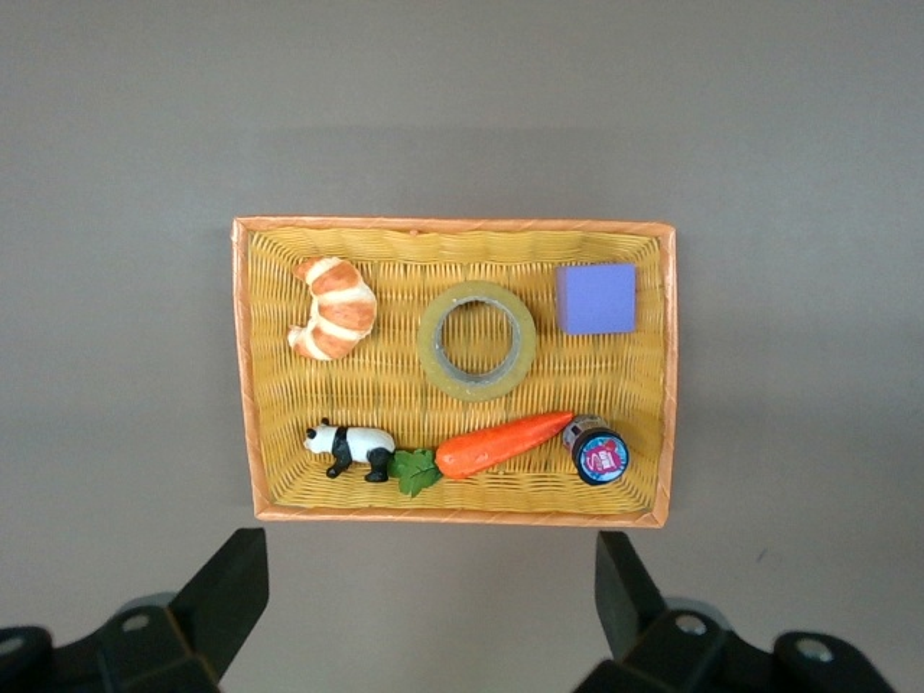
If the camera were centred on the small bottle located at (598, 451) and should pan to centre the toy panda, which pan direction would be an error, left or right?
right
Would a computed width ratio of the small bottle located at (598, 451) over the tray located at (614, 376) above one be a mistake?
yes
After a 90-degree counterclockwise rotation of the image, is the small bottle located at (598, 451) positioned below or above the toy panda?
above
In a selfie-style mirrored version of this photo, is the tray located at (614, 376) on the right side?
no
